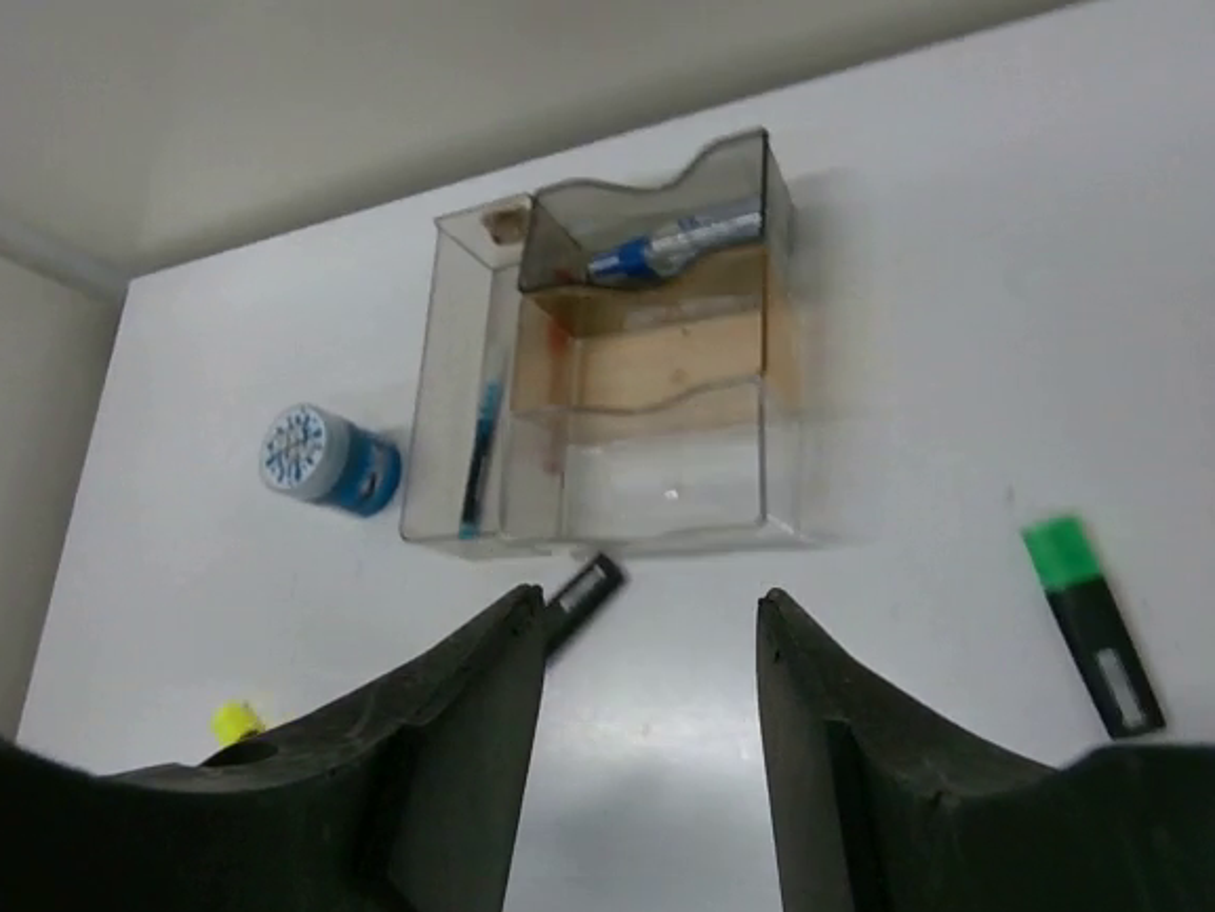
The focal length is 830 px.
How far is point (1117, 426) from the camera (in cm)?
40.8
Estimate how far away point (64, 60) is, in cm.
56.3
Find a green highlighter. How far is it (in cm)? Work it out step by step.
Location: (1062, 552)
Edge pixels: (1066, 639), (1119, 617)
Apparent span = √((1119 - 1066)² + (639 - 617)²) = 57 px
Actual span ≈ 2.5 cm
Distance from the camera = focal length · actual span / apparent span = 830 · 2.5 / 57 = 36.4 cm
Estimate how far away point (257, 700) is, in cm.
60.0
